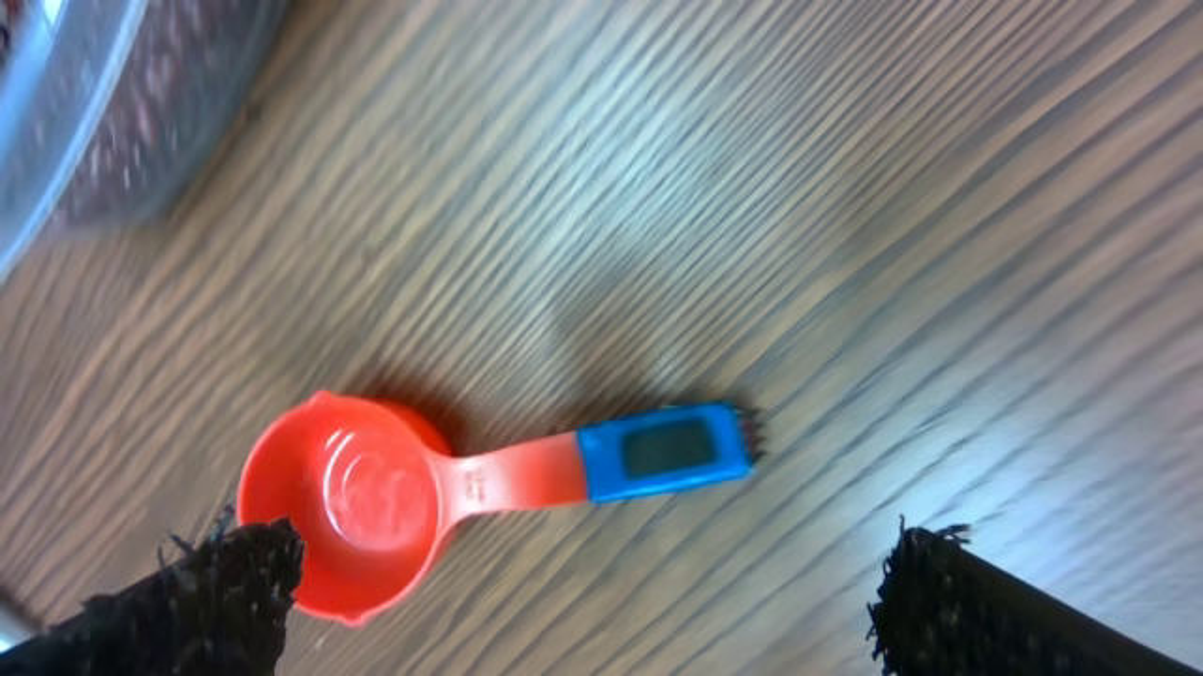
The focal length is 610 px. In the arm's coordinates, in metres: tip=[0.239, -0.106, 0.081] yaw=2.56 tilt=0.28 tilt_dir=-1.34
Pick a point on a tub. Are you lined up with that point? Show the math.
Tub: at (76, 94)
Where the gripper would land: (662, 381)
Gap right in the picture ≈ -0.117 m
Gap up in the picture ≈ 0.075 m
Picture right, in the arm's axes = (cos(yaw), sin(yaw)) = (cos(2.56), sin(2.56)) = (-0.836, 0.549)
Picture up, in the arm's axes = (-sin(yaw), cos(yaw)) = (-0.549, -0.836)
Move = gap right × picture right + gap up × picture up = -0.117 × (-0.836, 0.549) + 0.075 × (-0.549, -0.836) = (0.057, -0.127) m
New position = tip + move = (0.239, -0.106) + (0.057, -0.127) = (0.296, -0.233) m
Length of the move = √(0.057² + (-0.127)²) = 0.139 m
Lined up (within 0.02 m)? 0.139 ≥ 0.02, so no
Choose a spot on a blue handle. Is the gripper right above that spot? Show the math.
Blue handle: at (666, 453)
Where the gripper would land: (662, 381)
Gap right in the picture ≈ 0.003 m
Gap up in the picture ≈ -0.018 m
Picture right, in the arm's axes = (cos(yaw), sin(yaw)) = (cos(2.56), sin(2.56)) = (-0.836, 0.549)
Picture up, in the arm's axes = (-sin(yaw), cos(yaw)) = (-0.549, -0.836)
Move = gap right × picture right + gap up × picture up = 0.003 × (-0.836, 0.549) + (-0.018) × (-0.549, -0.836) = (0.007, 0.017) m
New position = tip + move = (0.239, -0.106) + (0.007, 0.017) = (0.246, -0.089) m
Length of the move = √(0.007² + 0.017²) = 0.018 m
Lined up (within 0.02 m)? 0.018 < 0.02, so yes
